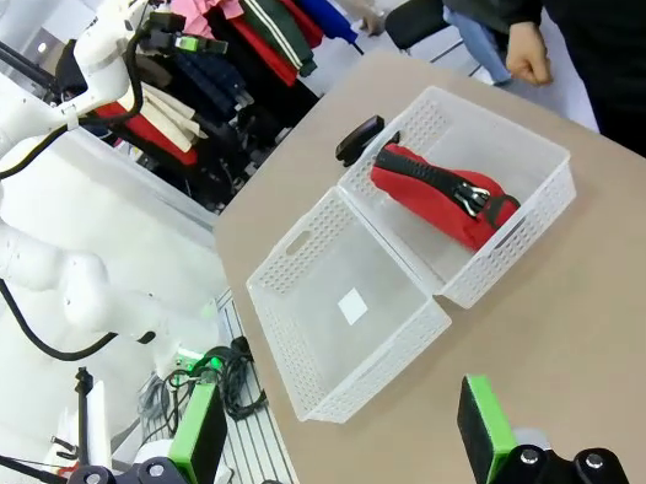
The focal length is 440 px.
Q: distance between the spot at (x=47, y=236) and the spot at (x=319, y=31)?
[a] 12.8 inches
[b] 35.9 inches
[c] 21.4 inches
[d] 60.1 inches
d
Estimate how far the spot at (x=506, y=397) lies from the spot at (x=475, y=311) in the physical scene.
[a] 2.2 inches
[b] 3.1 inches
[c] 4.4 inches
c
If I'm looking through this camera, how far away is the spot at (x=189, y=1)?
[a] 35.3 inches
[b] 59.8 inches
b
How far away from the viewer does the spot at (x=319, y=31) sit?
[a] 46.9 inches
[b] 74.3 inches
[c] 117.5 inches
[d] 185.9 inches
b
